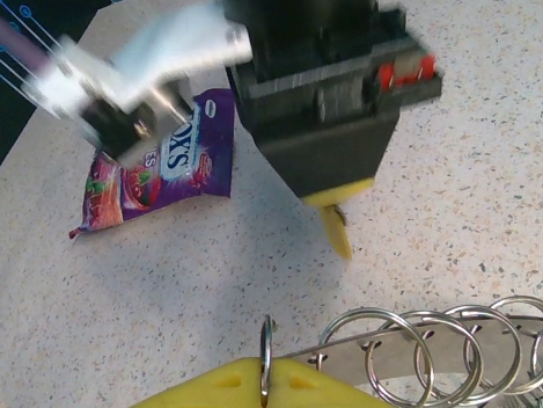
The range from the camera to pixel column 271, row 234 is 32.9 centimetres.
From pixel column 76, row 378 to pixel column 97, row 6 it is 66.5 centimetres.
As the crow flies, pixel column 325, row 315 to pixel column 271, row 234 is 7.9 centimetres.
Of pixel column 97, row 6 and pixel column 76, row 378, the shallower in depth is pixel column 76, row 378.
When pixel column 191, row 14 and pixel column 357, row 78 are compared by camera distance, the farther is pixel column 191, row 14.
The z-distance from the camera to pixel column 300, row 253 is 30.9 centimetres.
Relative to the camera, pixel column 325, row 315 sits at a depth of 27.5 centimetres.
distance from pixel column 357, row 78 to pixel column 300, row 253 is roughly 18.0 centimetres
